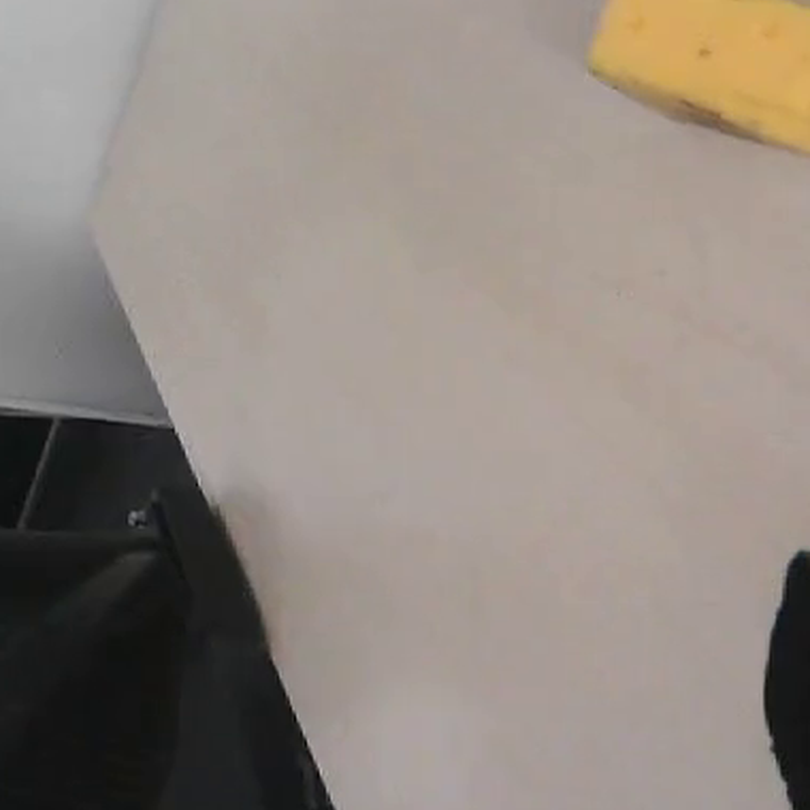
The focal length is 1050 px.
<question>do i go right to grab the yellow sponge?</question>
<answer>yep</answer>
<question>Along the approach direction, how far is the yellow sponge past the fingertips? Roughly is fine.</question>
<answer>Roughly 173 millimeters ahead of the tips.</answer>
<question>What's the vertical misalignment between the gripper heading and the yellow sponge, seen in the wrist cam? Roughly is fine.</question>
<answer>Moving 48 millimeters up aligns it.</answer>
